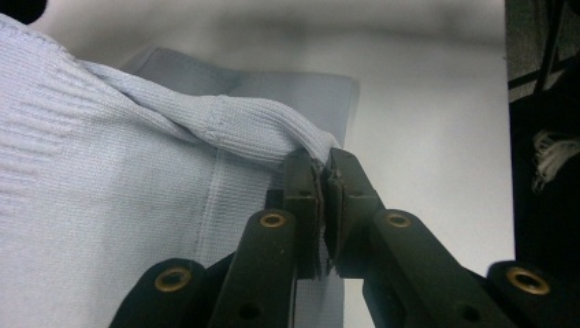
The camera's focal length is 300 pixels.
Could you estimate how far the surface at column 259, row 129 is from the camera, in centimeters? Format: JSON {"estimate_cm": 12.5}
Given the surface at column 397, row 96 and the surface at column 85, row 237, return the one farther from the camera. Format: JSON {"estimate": "surface at column 397, row 96"}
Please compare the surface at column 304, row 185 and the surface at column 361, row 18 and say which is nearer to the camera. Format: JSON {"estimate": "surface at column 304, row 185"}
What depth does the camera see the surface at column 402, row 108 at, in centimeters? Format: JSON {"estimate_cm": 18.4}
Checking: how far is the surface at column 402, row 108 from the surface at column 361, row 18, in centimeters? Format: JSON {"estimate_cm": 7.4}
